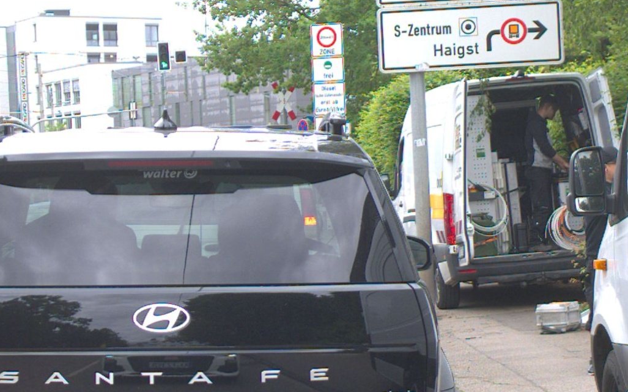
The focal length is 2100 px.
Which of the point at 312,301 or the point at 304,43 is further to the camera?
the point at 304,43

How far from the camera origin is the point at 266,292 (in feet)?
20.2

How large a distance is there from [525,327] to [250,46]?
1711 inches

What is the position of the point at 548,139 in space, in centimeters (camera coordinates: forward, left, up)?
(2339, -260, 62)

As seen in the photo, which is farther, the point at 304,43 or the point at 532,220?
the point at 304,43

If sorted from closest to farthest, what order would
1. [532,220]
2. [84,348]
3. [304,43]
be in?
[84,348] → [532,220] → [304,43]

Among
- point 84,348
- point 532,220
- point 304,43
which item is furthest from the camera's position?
point 304,43

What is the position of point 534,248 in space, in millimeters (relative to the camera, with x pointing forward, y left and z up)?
(23544, -2468, -581)

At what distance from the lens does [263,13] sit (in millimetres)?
62563

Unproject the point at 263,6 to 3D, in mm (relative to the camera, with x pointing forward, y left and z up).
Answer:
(61956, 1502, 5577)

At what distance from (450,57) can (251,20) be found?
130ft

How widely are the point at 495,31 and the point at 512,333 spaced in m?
4.12

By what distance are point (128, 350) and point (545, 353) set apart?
12.2 meters

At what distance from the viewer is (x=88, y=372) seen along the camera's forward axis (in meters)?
6.15

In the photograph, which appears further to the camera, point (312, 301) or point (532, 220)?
point (532, 220)

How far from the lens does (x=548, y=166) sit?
2341 cm

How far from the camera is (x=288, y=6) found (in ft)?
209

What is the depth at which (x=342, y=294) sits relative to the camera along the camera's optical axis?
6.13 m

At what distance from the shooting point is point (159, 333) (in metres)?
6.30

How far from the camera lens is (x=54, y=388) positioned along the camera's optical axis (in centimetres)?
613

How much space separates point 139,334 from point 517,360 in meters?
11.9

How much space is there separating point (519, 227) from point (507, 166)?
2.24ft

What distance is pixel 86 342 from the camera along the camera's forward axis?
6.11m
